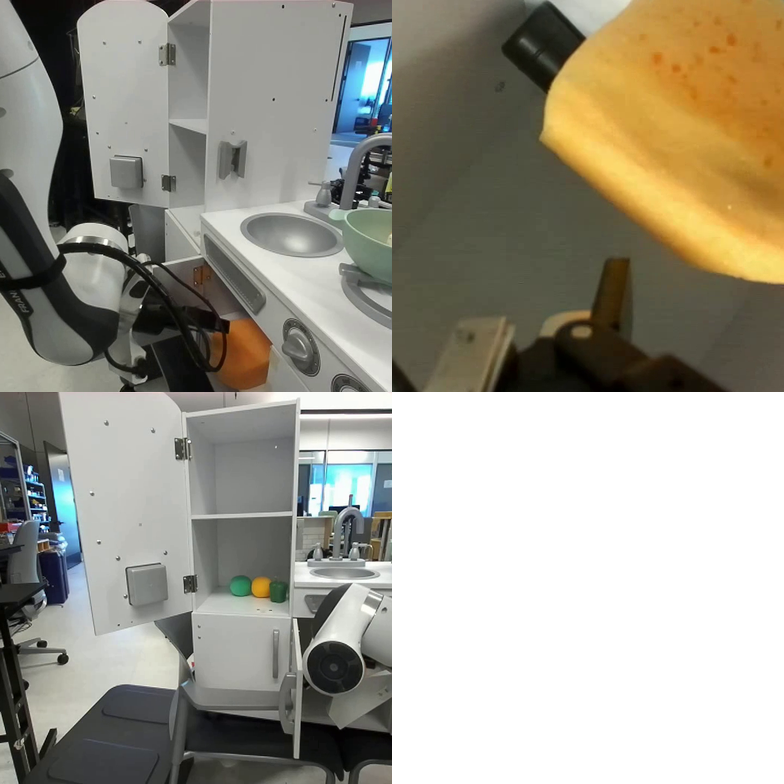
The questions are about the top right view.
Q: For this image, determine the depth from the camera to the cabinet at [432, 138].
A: I'd say 33.3 centimetres.
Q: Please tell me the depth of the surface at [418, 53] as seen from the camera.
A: Maybe 25.6 centimetres.
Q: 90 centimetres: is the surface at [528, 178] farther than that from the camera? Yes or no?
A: No
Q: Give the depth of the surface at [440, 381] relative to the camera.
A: Roughly 10.3 centimetres.
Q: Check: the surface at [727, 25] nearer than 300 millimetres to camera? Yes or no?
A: Yes
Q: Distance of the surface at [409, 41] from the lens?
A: Close to 24.2 centimetres.
